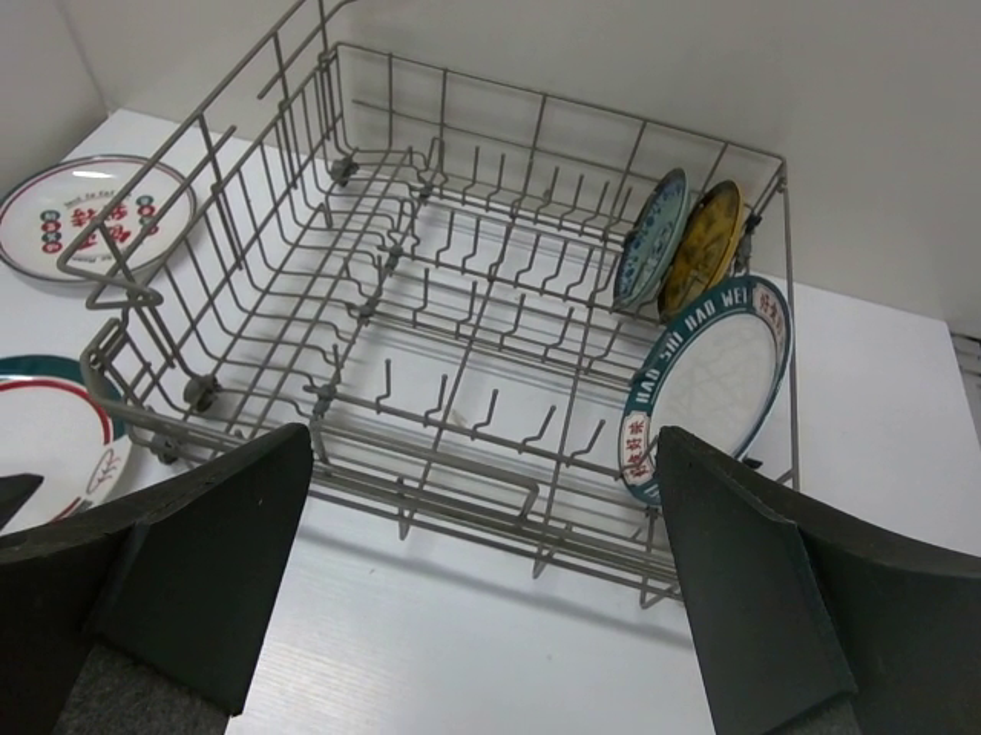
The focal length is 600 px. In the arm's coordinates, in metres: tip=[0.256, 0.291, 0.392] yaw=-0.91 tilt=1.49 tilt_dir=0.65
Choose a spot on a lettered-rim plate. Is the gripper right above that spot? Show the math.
Lettered-rim plate: at (747, 294)
Going straight down, the gripper lands at: (456, 674)
Gap right in the image: about 0.216 m
Gap up in the image: about 0.252 m
Image right, in the arm's axes = (cos(yaw), sin(yaw)) = (cos(-0.91), sin(-0.91)) = (0.614, -0.790)
Image up, in the arm's axes = (-sin(yaw), cos(yaw)) = (0.790, 0.614)
Move = gap right * image right + gap up * image up = 0.216 * (0.614, -0.790) + 0.252 * (0.790, 0.614) = (0.332, -0.016) m
New position = tip + move = (0.256, 0.291) + (0.332, -0.016) = (0.588, 0.275) m
Length of the move = sqrt(0.332^2 + (-0.016)^2) = 0.332 m
Lined up (within 0.02 m)? 0.332 >= 0.02, so no
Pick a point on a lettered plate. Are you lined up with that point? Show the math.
Lettered plate: at (710, 378)
Going straight down, the gripper lands at: (456, 674)
Gap right in the image: about 0.200 m
Gap up in the image: about 0.210 m
Image right, in the arm's axes = (cos(yaw), sin(yaw)) = (cos(-0.91), sin(-0.91)) = (0.614, -0.790)
Image up, in the arm's axes = (-sin(yaw), cos(yaw)) = (0.790, 0.614)
Move = gap right * image right + gap up * image up = 0.200 * (0.614, -0.790) + 0.210 * (0.790, 0.614) = (0.289, -0.029) m
New position = tip + move = (0.256, 0.291) + (0.289, -0.029) = (0.545, 0.262) m
Length of the move = sqrt(0.289^2 + (-0.029)^2) = 0.290 m
Lined up (within 0.02 m)? 0.290 >= 0.02, so no
